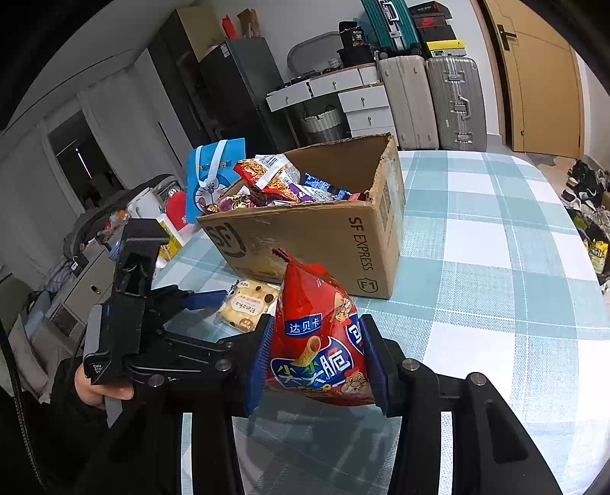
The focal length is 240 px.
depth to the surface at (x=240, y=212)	21.1 cm.
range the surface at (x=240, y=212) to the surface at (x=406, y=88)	172.1 cm.
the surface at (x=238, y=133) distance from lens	217.5 cm.
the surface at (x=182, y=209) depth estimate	84.8 cm.
